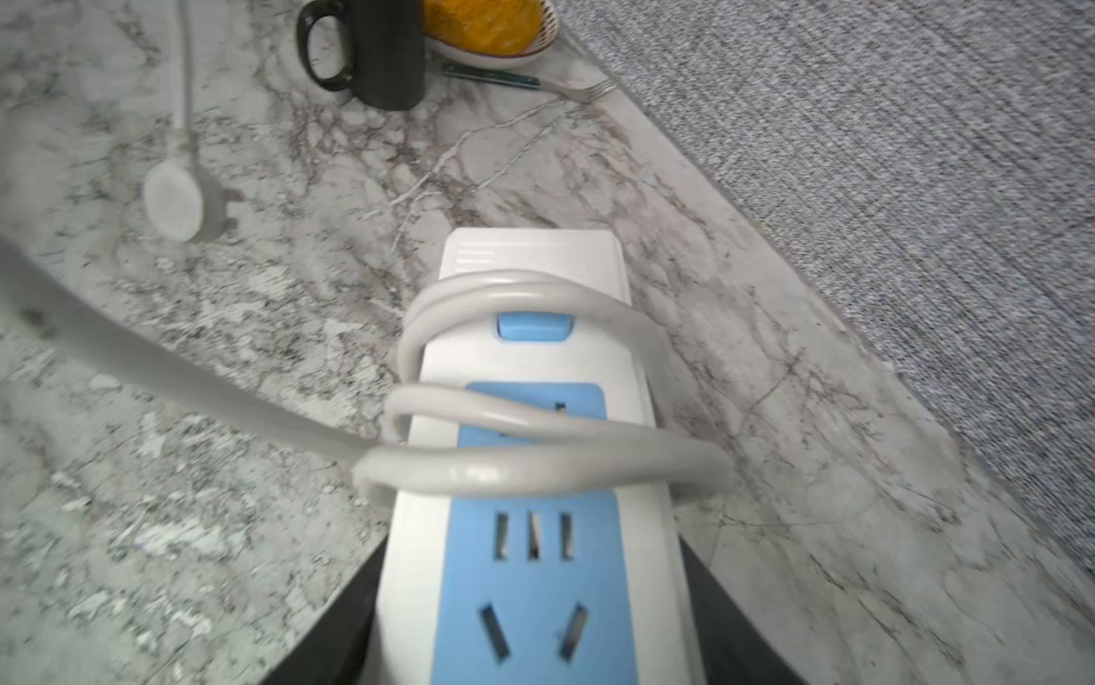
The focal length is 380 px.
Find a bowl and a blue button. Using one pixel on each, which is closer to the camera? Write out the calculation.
Bowl: at (481, 60), depth ≈ 44.1 cm
Blue button: at (522, 326), depth ≈ 9.2 cm
Depths: 9.2 < 44.1
Closer: blue button
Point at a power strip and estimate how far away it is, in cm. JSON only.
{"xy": [477, 617], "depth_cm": 6.3}
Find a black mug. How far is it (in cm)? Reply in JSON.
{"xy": [382, 75], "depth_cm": 38.3}
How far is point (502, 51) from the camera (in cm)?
44.8
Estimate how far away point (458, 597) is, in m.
0.064
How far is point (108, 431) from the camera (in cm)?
22.7
